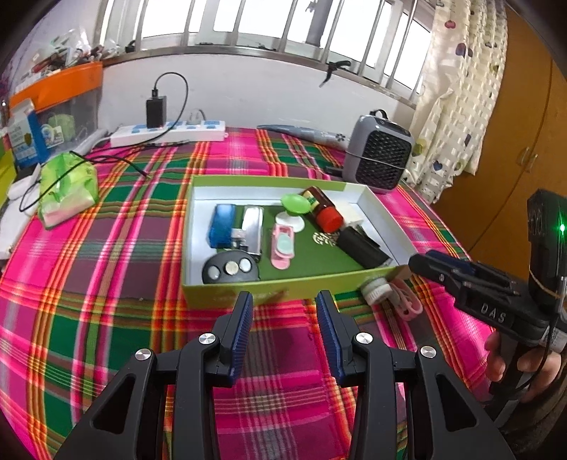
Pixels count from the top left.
In terms of distance to the camera, between pixel (x=179, y=202) and pixel (x=262, y=289) the larger belongs to pixel (x=179, y=202).
Checking pixel (x=174, y=301) against pixel (x=353, y=314), the farther from the camera turns out to be pixel (x=353, y=314).
Pixel (x=174, y=301) lies at a distance from pixel (x=384, y=328) of about 0.188 meters.
The estimated distance from pixel (x=204, y=87) to pixel (x=353, y=314) is 0.638 meters.
Of pixel (x=168, y=177) and pixel (x=384, y=328), the one in front from the camera's view is pixel (x=384, y=328).
From the viewpoint of this photo, pixel (x=204, y=87) is 0.471 meters away.
